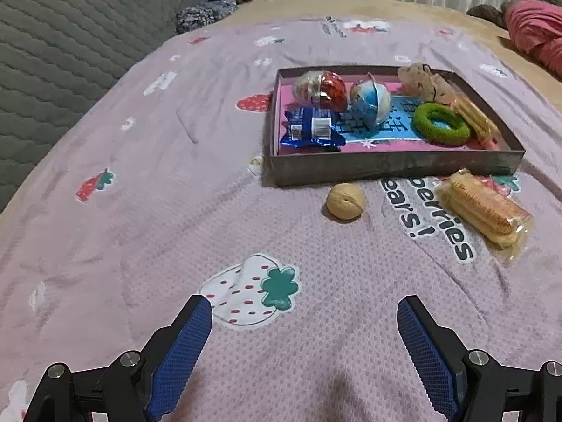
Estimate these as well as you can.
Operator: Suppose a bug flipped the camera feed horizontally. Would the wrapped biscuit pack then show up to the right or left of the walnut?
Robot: left
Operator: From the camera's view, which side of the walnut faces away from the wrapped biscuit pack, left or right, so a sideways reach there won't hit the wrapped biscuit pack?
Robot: left
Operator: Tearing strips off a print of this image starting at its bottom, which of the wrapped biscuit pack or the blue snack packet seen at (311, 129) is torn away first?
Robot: the wrapped biscuit pack
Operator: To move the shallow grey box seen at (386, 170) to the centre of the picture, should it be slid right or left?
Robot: left
